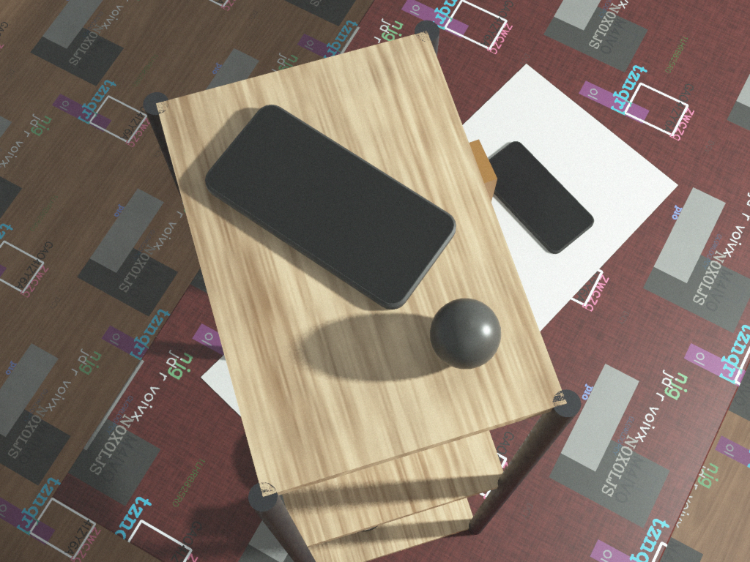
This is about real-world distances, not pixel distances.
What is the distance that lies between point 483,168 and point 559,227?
0.133 metres

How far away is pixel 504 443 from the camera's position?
4.211 feet

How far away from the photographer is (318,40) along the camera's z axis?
93.96 inches

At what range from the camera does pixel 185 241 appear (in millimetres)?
2227

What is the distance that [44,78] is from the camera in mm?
2354

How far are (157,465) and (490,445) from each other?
48.3 cm

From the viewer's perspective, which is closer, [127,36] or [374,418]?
[374,418]

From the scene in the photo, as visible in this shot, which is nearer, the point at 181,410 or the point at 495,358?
the point at 495,358

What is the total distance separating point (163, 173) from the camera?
227.9 centimetres

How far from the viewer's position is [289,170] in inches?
27.58

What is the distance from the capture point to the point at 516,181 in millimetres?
1387

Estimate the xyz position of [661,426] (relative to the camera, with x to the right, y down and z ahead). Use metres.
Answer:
(0.342, 0.174, 1.290)

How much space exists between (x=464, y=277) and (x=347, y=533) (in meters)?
0.343

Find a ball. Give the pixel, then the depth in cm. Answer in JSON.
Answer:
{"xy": [465, 334], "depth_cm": 62.8}

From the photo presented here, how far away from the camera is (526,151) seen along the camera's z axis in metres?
1.401

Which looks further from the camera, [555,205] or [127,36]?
[127,36]

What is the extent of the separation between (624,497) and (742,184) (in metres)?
0.441

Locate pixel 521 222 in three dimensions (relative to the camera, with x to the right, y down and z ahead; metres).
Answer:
(0.186, -0.075, 1.375)
